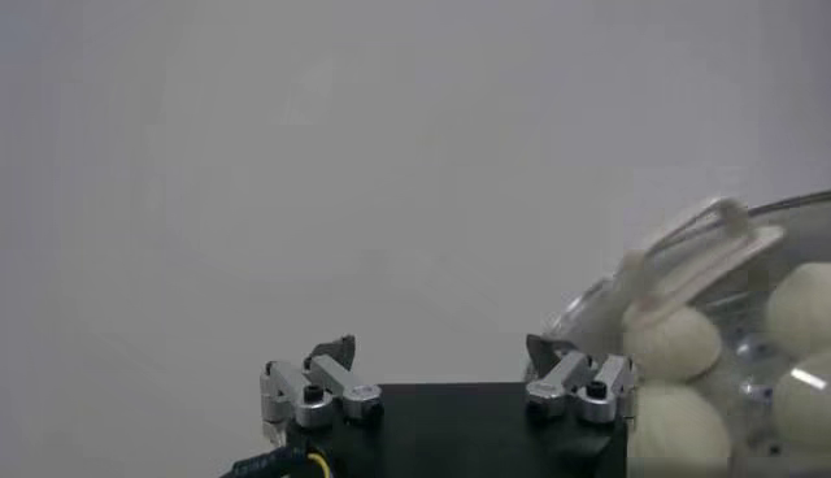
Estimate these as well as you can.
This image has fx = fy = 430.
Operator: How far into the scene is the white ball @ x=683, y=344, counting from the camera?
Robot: about 0.337 metres
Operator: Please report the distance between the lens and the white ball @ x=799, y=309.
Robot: about 0.283 metres
